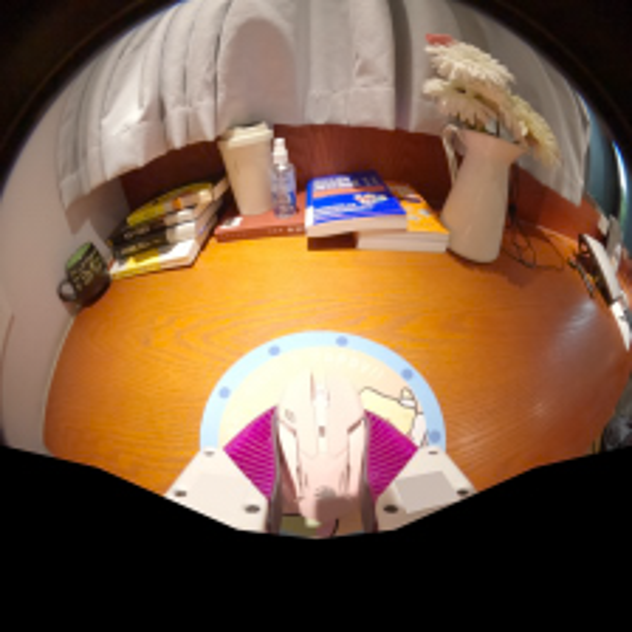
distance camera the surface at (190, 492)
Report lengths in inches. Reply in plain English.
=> Measured from the camera, the surface at (190, 492) is 2.4 inches away.
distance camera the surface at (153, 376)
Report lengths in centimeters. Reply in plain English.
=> Relative to the camera, the surface at (153, 376) sits at a depth of 23.0 centimeters.
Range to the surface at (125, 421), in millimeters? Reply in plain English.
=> The surface at (125, 421) appears at a camera distance of 190 millimeters.
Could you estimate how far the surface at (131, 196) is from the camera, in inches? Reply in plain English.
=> The surface at (131, 196) lies at roughly 16.3 inches from the camera.
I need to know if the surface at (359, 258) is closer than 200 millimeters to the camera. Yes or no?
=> No
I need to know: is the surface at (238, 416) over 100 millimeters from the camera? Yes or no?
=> Yes
